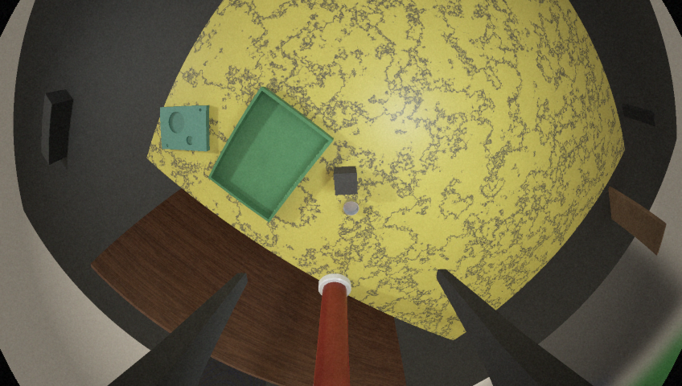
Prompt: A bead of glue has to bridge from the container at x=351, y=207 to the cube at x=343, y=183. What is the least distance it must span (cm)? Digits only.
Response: 3

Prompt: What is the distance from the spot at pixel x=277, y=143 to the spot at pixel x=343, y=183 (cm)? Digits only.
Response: 16

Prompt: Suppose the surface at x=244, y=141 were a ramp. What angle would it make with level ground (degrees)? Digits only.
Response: 0

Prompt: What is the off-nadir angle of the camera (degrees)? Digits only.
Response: 24

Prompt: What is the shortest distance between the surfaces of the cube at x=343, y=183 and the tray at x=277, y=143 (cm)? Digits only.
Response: 4

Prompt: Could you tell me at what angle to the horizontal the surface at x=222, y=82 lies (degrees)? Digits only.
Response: 0

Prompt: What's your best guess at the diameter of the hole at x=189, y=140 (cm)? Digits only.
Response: 2

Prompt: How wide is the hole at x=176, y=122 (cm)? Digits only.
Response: 5

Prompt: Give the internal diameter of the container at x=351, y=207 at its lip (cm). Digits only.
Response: 3

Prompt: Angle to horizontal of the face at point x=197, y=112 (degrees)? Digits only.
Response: 1

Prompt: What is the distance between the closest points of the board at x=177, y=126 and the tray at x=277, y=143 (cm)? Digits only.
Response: 3

